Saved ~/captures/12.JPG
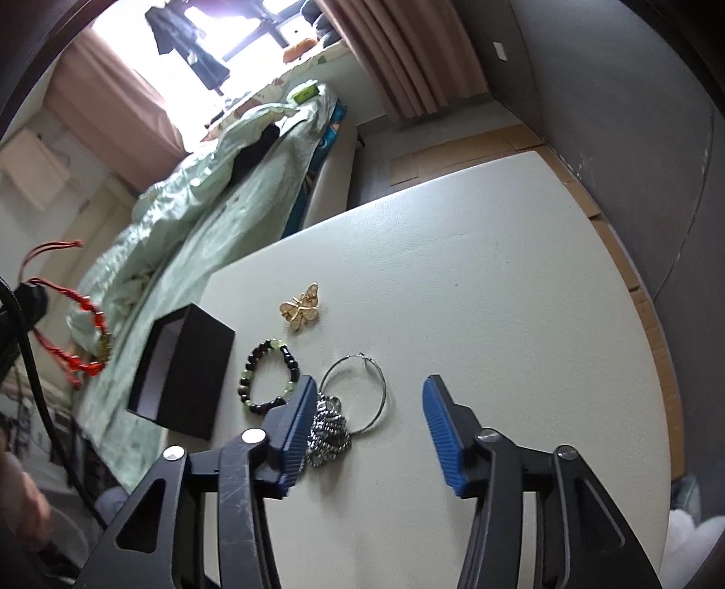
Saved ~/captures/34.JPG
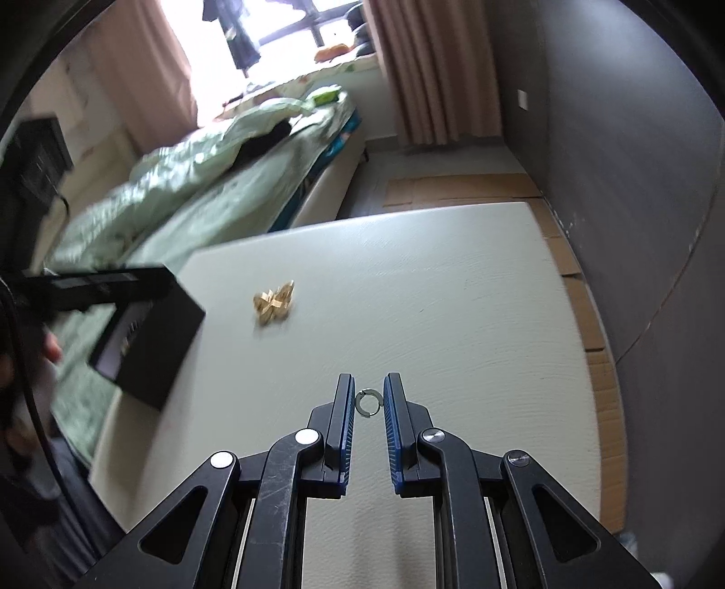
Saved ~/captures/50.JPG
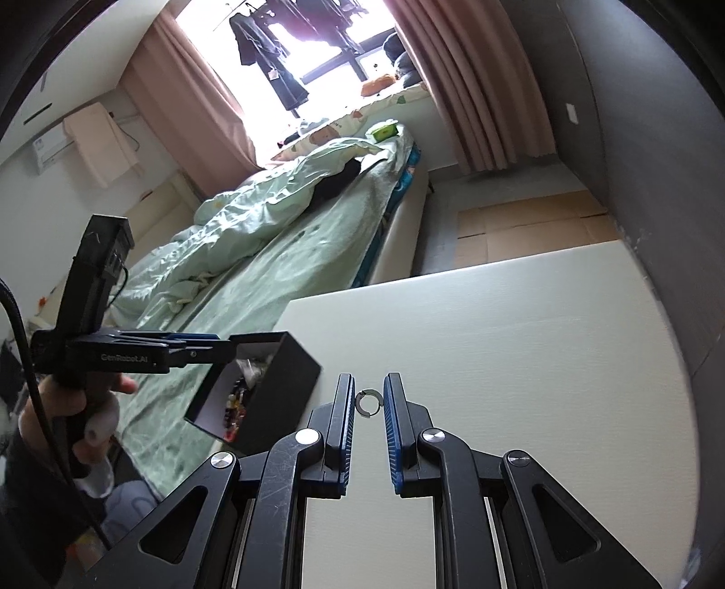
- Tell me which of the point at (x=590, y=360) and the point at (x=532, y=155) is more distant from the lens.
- the point at (x=532, y=155)
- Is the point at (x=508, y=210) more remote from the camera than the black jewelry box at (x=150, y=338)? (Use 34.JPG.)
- yes
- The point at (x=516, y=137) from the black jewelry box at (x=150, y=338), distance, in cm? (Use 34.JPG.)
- approximately 156.5 cm
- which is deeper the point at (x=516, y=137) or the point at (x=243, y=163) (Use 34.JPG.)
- the point at (x=516, y=137)
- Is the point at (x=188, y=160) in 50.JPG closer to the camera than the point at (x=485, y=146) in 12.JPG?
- no
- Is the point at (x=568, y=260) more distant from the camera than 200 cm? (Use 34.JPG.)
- no
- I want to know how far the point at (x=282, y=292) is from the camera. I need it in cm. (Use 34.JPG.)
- approximately 22.9 cm
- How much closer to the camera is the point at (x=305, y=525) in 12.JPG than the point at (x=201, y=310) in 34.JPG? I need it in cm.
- 12.1 cm
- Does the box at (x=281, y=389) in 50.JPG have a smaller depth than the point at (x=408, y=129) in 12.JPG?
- yes
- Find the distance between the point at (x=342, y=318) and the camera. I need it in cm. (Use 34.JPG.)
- approximately 20.1 cm
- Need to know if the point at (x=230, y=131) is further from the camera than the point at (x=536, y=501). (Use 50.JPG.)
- yes
